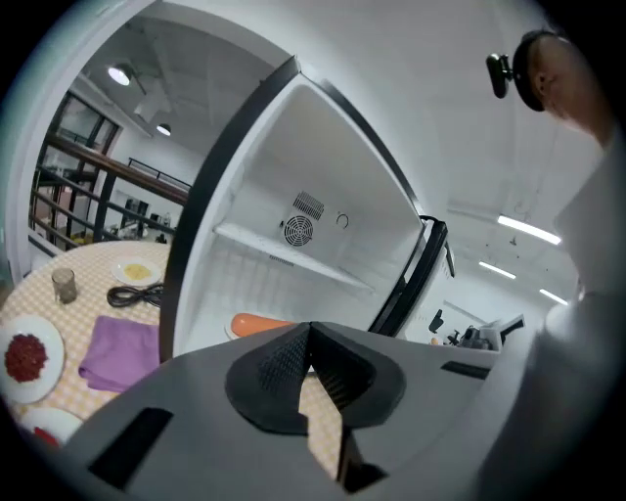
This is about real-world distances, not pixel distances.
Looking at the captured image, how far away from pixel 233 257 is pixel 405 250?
1.293 ft

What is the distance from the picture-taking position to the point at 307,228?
1.219 ft

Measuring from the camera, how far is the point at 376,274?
1.170 feet

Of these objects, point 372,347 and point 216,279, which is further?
point 216,279

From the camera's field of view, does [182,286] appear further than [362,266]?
No

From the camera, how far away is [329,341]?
3.10 inches

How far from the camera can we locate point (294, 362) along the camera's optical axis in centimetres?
8.0

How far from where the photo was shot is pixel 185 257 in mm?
113

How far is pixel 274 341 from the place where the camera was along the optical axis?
7.2 cm

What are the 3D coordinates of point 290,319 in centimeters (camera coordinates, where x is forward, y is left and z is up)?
(43.6, 6.3, -21.7)

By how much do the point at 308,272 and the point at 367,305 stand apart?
0.601 ft

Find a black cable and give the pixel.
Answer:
(134, 293)

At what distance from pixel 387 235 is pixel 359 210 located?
114 millimetres

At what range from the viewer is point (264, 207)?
306 millimetres

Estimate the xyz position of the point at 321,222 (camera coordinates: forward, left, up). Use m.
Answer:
(0.385, -0.027, 0.073)

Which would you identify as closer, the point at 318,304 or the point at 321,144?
the point at 321,144

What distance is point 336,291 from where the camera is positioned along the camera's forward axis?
44.1cm

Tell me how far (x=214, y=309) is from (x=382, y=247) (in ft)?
1.453
